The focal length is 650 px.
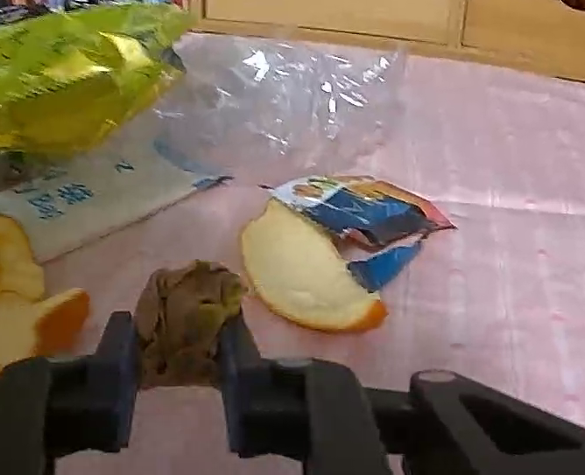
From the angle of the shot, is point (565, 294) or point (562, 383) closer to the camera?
point (562, 383)

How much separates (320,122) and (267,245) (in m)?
0.09

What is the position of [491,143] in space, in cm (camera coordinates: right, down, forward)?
(12.8, -5.7, 40.2)

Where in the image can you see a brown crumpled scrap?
(189, 316)

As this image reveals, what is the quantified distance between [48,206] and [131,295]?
0.08 meters

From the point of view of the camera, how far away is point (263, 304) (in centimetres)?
25.5

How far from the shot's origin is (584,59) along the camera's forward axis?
1.869ft

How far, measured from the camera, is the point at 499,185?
0.36 m

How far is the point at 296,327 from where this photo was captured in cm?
24.6

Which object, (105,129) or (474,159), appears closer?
(105,129)

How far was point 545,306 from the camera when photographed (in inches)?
10.51

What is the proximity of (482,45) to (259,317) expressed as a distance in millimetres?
440

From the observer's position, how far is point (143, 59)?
25.6 centimetres

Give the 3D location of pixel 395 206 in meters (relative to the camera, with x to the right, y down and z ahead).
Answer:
(0.044, -0.013, 0.277)

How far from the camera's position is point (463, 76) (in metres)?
0.51

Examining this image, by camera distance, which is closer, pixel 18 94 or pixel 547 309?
pixel 18 94

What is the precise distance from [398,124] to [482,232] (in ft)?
0.42

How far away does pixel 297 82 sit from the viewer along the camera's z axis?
1.062ft
